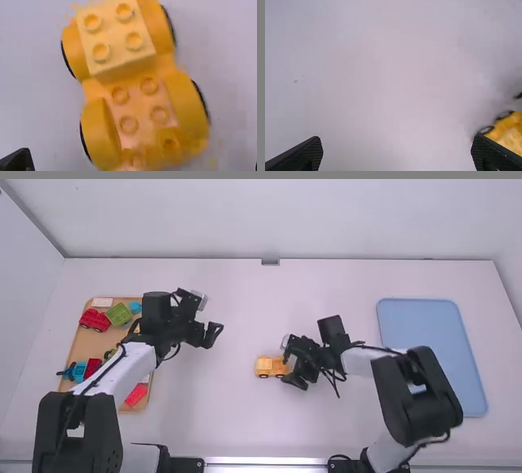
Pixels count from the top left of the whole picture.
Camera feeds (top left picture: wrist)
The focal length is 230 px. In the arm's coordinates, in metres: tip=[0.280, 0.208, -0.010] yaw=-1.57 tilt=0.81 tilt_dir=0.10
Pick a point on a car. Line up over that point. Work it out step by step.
Car: pixel (140, 122)
Going straight down, the gripper lands at: (148, 160)
Offset right in the picture ≈ -0.004 m
Offset up in the picture ≈ 0.017 m
Picture right, in the arm's axes = (cos(yaw), sin(yaw)) = (cos(-1.57), sin(-1.57)) = (0.001, -1.000)
Picture up, in the arm's axes = (-sin(yaw), cos(yaw)) = (1.000, 0.001)
Move = offset right · picture right + offset up · picture up = -0.004 · (0.001, -1.000) + 0.017 · (1.000, 0.001) = (0.017, 0.004) m
Goal = tip + move = (0.280, 0.208) + (0.017, 0.004) = (0.297, 0.212) m
Length of the move = √(0.017² + 0.004²) = 0.017 m
Lined up already (within 0.02 m)? 0.017 < 0.02, so yes
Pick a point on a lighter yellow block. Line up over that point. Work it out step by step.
Lighter yellow block: pixel (113, 34)
Going straight down, the gripper lands at: (148, 160)
Offset right in the picture ≈ -0.014 m
Offset up in the picture ≈ 0.055 m
Picture right, in the arm's axes = (cos(yaw), sin(yaw)) = (cos(-1.57), sin(-1.57)) = (0.001, -1.000)
Picture up, in the arm's axes = (-sin(yaw), cos(yaw)) = (1.000, 0.001)
Move = offset right · picture right + offset up · picture up = -0.014 · (0.001, -1.000) + 0.055 · (1.000, 0.001) = (0.055, 0.014) m
Goal = tip + move = (0.280, 0.208) + (0.055, 0.014) = (0.335, 0.222) m
Length of the move = √(0.055² + 0.014²) = 0.057 m
Lined up already (within 0.02 m)? 0.057 ≥ 0.02, so no
